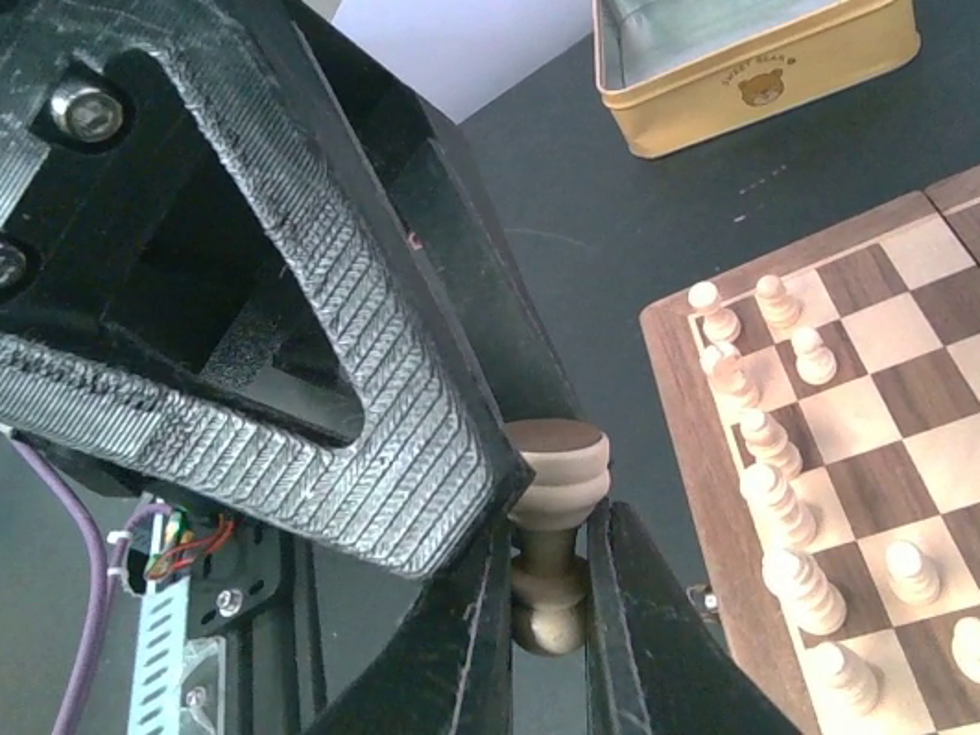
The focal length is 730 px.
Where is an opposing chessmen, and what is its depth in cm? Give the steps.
Position in the image: (567, 453)
Endpoints: (556, 419), (565, 653)
Apparent span = sqrt((565 - 556)^2 + (653 - 419)^2) = 234 px
True span: about 2.7 cm
Depth = focal length * true span / apparent span = 730 * 2.7 / 234 = 8.4 cm
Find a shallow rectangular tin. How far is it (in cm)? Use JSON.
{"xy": [761, 4], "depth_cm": 52.1}
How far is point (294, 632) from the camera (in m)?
0.39
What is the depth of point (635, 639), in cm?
5.9
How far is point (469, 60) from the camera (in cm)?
67.3
